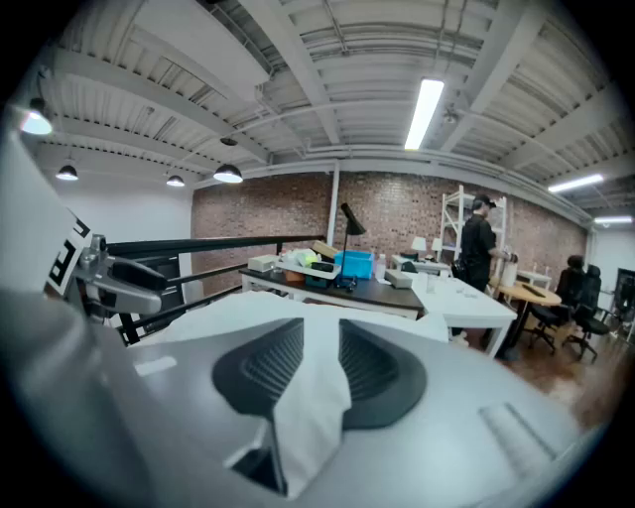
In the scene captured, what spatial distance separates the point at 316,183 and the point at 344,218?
102.6 cm

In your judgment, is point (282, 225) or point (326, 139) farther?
point (282, 225)

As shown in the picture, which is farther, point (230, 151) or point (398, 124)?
point (230, 151)

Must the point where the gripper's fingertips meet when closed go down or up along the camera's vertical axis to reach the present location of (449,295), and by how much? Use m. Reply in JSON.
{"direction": "down", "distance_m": 0.256}

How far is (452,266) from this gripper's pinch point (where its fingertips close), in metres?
1.812

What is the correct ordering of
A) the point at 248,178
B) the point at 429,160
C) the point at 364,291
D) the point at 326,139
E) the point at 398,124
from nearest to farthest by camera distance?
the point at 364,291 → the point at 398,124 → the point at 429,160 → the point at 326,139 → the point at 248,178

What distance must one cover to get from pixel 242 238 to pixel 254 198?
3042 millimetres

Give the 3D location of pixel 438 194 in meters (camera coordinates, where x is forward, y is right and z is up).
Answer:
(2.319, 2.259, 0.990)

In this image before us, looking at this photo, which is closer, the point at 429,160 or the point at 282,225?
the point at 429,160

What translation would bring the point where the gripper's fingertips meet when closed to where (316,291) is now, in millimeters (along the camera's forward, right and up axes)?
(716, -11, -197)

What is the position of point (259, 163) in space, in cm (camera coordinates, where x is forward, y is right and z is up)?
(358.9, -162.2, 227.4)

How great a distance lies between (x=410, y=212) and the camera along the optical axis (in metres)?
2.529

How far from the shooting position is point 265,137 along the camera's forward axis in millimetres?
2689

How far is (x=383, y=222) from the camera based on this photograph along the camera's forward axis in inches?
106.61

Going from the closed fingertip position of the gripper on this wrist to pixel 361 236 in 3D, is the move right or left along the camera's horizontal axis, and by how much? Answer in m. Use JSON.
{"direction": "right", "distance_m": 0.837}

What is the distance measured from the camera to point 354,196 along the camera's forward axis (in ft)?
9.380

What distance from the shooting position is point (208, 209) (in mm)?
4369

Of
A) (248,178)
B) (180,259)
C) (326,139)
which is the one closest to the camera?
(326,139)

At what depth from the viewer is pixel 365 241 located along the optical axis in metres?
2.838

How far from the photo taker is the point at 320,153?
8.641 feet

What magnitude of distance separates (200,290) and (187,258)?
4.611 feet

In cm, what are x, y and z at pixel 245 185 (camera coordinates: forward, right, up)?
(376.0, -206.0, 173.3)

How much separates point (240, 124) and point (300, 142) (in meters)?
1.221

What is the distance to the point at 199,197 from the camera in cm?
455.9

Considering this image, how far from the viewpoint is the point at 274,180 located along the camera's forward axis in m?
3.443

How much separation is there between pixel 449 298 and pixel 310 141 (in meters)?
3.130

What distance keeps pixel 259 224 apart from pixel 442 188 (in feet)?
13.633
